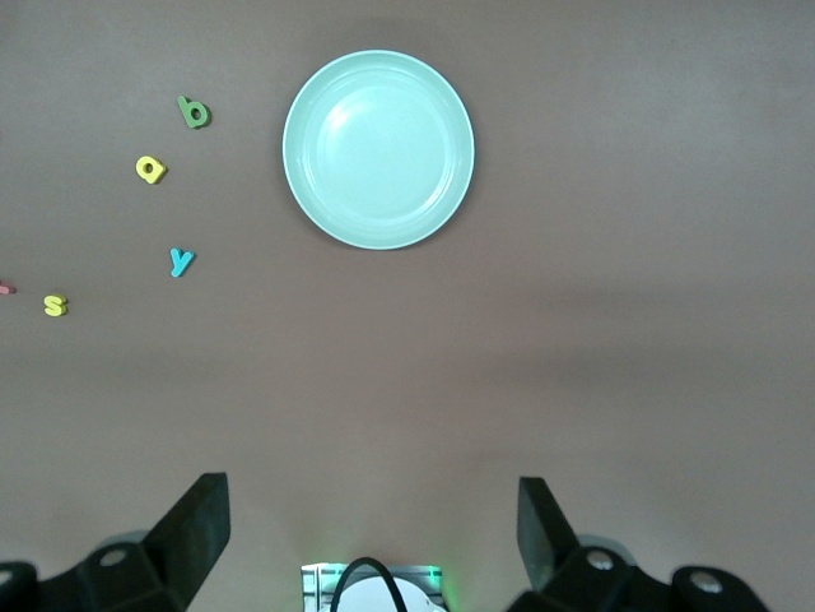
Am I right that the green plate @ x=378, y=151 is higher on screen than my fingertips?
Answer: yes
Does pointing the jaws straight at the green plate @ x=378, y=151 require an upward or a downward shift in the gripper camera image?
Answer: up
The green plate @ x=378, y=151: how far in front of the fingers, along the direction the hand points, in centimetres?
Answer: ~38.7 centimetres
